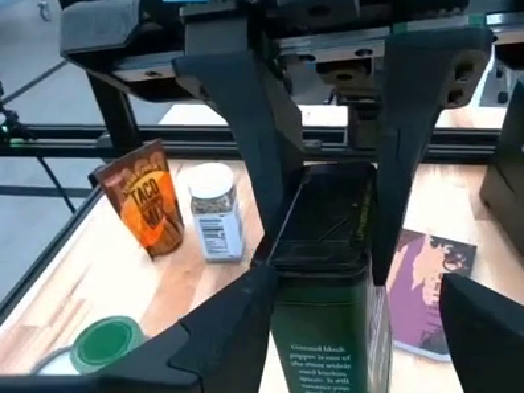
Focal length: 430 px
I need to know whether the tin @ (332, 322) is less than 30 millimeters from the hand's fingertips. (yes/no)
yes

